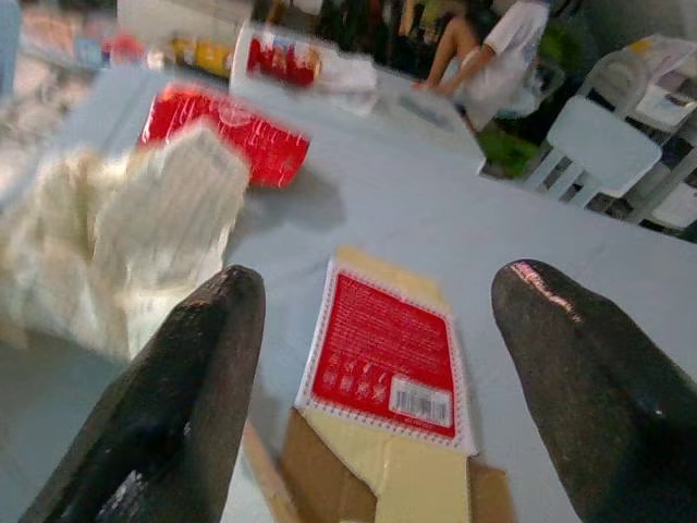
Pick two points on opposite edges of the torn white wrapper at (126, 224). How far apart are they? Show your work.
True size ≈ 13.7 cm
Edges: (24, 327), (216, 135)
Apparent size = √((216 - 24)² + (327 - 135)²) = 272 px
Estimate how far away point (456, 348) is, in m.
0.254
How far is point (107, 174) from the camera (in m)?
0.226
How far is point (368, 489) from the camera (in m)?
0.179
